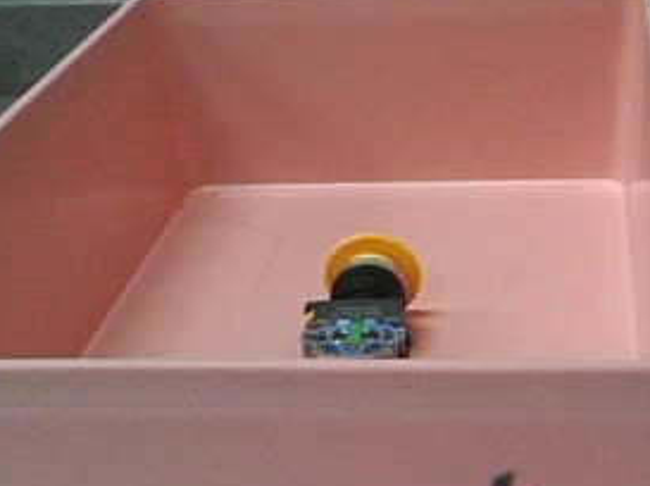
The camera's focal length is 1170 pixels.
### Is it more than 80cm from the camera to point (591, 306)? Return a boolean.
False

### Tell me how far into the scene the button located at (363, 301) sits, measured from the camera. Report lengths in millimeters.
Roughly 433mm from the viewpoint.

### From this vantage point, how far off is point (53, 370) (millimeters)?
Close to 289mm.

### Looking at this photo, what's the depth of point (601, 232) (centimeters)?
Somewhere near 52.1cm.

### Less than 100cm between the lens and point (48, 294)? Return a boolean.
True

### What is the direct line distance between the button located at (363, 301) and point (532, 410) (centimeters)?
Close to 16.6cm.

